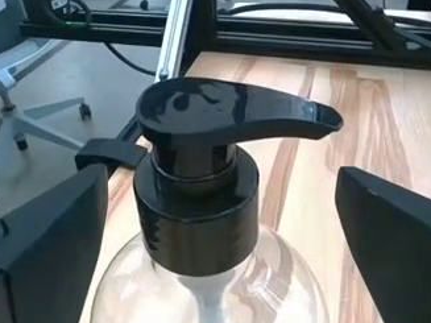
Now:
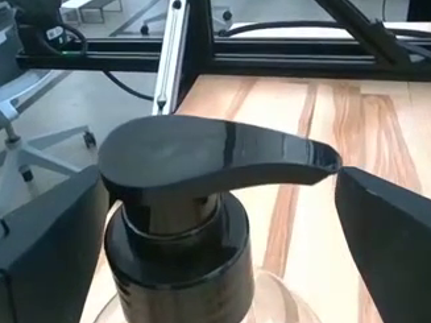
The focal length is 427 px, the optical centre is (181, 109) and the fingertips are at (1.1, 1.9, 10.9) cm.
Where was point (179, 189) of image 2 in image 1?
[202, 137]
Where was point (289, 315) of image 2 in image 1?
[283, 263]
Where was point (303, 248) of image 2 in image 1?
[295, 209]
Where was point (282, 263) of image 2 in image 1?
[275, 222]
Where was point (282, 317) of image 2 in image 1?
[278, 263]
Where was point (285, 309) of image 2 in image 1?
[280, 257]
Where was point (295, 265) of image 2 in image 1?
[287, 225]
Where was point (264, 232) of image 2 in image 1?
[263, 193]
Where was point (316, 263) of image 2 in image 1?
[306, 219]
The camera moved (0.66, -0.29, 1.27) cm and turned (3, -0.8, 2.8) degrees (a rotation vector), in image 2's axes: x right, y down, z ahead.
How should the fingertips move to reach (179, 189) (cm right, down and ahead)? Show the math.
Match in image 1: (202, 137)
Lens distortion: small
Corrected for the turn = (202, 137) rotated by (-3, 0.8, -2.8) degrees = (210, 158)
Parallax in x = 210 - 179 = 31 px
Pixels from centre = 210 - 181 = 29 px
Depth = (focal length * move right - pixels from centre * move ahead) / parallax = (427 * 0.66 - 29 * 1.27) / 31 = (281.82 - 36.83) / 31 = 244.99 / 31 = 7.9 cm
Right of the camera = (x - centre x) * depth / focal length = (179 - 181) * 7.9 / 427 = 0.0 cm
Down from the camera = (y - centre y) * depth / focal length = (189 - 109) * 7.9 / 427 = 1.5 cm
Offset = (right, down, depth) - fingertips = (0.0, 1.5, 7.9) - (1.1, 1.9, 10.9) = (-1.1, -0.4, -3.0) cm
If I closed now, would that point be between the fingertips? maybe
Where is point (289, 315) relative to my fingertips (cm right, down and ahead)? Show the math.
Match in image 1: (283, 263)
Lens distortion: small
Corrected for the turn = (283, 263) rotated by (-3, 0.8, -2.8) degrees = (300, 284)
Parallax in y = 284 - 315 = -31 px
Pixels from centre = 284 - 109 = 175 px
Depth = (focal length * move down - pixels from centre * move ahead) / parallax = (427 * (-0.29) - 175 * 1.27) / (-31) = (-123.83 - 222.25) / (-31) = -346.08 / (-31) = 11.2 cm
Right of the camera = (x - centre x) * depth / focal length = (289 - 181) * 11.2 / 427 = 2.8 cm
Down from the camera = (y - centre y) * depth / focal length = (315 - 109) * 11.2 / 427 = 5.4 cm
Offset = (right, down, depth) - fingertips = (2.8, 5.4, 11.2) - (1.1, 1.9, 10.9) = (1.7, 3.5, 0.3) cm
If I closed now, would that point be between the fingertips? no
